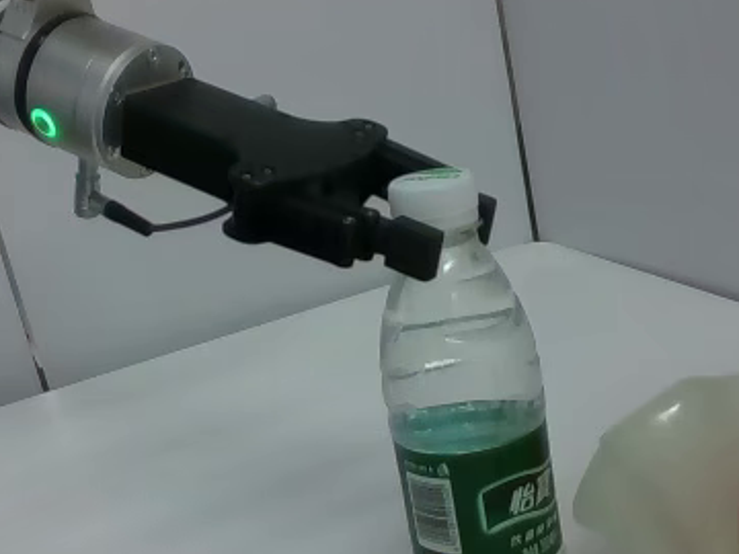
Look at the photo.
Can you tell how far the spot at column 674, row 321 is from the camera? Use inches. Just the number.
31
Can you tell how far the spot at column 83, row 122 is from the camera? Use inches. Just the number.
19
Can you tell how far the spot at column 306, row 345 is from the camera? Use inches. Just the number.
35
Can you tell how far the spot at column 5, row 140 is from the camera? Use inches. Just the number.
35
